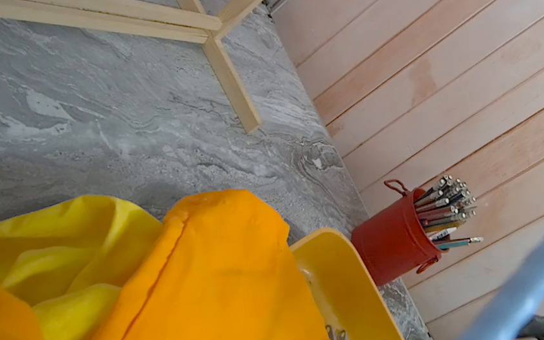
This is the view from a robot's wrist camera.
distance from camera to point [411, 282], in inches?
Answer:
30.0
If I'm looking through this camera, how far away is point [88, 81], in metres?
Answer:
0.461
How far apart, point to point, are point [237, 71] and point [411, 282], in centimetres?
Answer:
45.3
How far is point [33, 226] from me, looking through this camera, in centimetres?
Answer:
27.8
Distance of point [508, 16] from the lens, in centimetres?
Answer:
60.5
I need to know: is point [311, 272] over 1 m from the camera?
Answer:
no
